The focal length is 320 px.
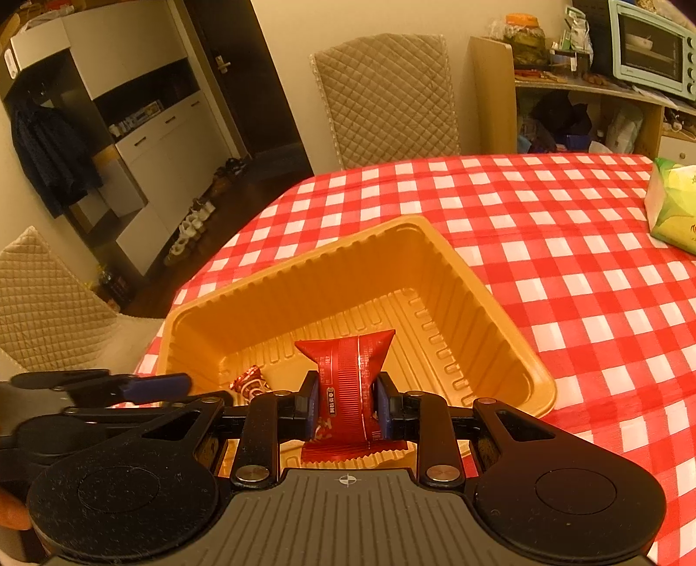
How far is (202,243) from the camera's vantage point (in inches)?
81.07

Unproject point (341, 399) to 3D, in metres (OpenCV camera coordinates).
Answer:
(-0.002, 0.038, 0.123)

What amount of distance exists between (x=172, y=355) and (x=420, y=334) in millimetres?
226

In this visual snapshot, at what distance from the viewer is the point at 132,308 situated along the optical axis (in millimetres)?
1811

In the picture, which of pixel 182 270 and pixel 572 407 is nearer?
pixel 572 407

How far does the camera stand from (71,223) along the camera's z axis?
153.2cm

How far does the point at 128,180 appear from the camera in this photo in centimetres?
166.5

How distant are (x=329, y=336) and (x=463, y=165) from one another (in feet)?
1.161

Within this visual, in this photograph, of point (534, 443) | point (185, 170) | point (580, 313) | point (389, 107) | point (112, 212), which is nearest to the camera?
point (534, 443)

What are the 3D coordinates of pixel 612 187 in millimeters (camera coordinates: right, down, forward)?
(408, -176, 353)

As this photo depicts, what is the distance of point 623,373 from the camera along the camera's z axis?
0.200 m

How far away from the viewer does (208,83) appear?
7.351 feet

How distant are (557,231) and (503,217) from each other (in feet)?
0.234

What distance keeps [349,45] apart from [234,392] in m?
1.015

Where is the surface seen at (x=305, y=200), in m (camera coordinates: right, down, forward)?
(-0.065, -0.162, 0.500)

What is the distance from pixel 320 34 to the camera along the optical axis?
0.883 meters

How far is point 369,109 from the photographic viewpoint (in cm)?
92.6

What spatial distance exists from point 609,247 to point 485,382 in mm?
249

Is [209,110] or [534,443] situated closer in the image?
[534,443]

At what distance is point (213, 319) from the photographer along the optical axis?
0.307m

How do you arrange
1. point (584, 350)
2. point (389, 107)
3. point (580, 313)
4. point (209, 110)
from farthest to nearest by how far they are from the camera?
point (209, 110) → point (389, 107) → point (580, 313) → point (584, 350)

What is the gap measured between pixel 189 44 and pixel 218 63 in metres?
0.362

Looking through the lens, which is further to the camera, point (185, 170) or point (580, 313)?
point (185, 170)
